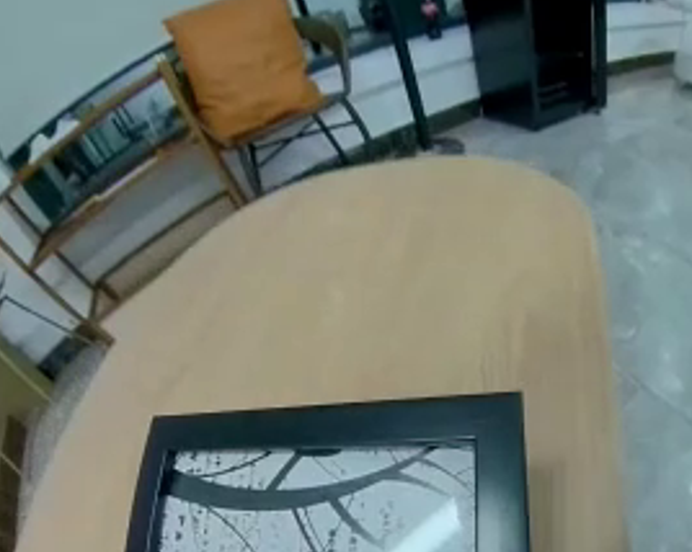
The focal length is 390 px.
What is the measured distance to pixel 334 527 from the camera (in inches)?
4.37

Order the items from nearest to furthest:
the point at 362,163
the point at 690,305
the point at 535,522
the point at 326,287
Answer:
the point at 535,522 < the point at 326,287 < the point at 690,305 < the point at 362,163

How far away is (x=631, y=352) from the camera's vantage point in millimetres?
635

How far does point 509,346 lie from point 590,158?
1400 millimetres

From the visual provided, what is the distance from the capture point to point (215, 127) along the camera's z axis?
132.8 cm

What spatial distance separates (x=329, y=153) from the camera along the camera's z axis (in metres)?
1.776

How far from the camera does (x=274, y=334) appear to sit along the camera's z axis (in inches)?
13.10

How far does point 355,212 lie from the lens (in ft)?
1.447

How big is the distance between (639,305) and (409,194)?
0.654 m

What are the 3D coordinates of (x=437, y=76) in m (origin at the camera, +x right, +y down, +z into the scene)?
(0.346, -0.903, 1.728)

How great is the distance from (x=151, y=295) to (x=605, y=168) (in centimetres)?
137.5

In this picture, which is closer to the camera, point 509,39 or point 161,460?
point 161,460

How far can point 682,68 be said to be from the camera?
5.295 ft

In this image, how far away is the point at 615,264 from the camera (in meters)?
0.840

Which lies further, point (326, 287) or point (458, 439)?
point (326, 287)

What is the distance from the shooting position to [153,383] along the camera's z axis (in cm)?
36.0

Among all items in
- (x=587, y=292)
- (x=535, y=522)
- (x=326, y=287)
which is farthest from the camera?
(x=326, y=287)

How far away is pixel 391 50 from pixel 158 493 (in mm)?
1967

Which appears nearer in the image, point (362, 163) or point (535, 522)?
point (535, 522)

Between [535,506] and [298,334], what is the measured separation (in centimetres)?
22.2

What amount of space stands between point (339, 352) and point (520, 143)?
1558 millimetres

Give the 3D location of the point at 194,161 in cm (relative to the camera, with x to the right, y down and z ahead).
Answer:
(-58.1, -44.2, 160.8)

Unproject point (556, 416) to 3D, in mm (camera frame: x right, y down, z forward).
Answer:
(111, 74, 179)
